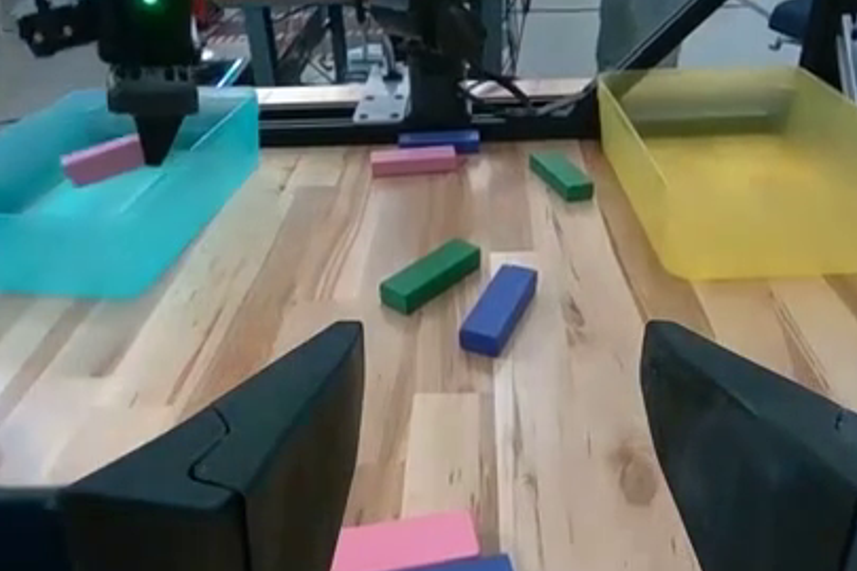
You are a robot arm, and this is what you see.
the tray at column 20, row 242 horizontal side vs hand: left
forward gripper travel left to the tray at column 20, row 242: 12 inches
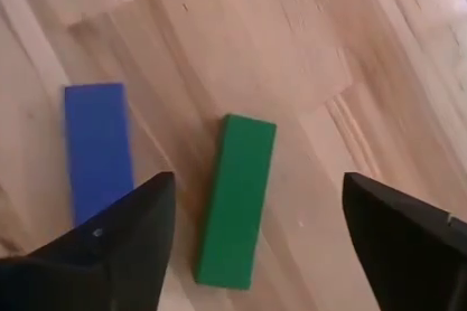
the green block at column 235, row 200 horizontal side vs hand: left
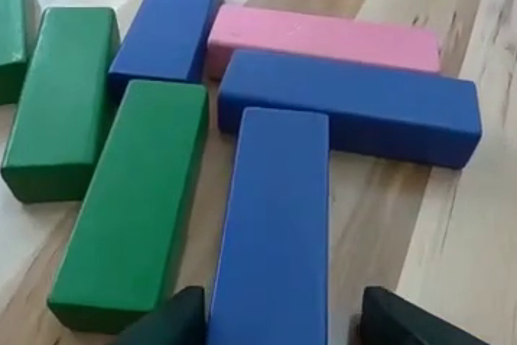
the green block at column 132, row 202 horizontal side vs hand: left
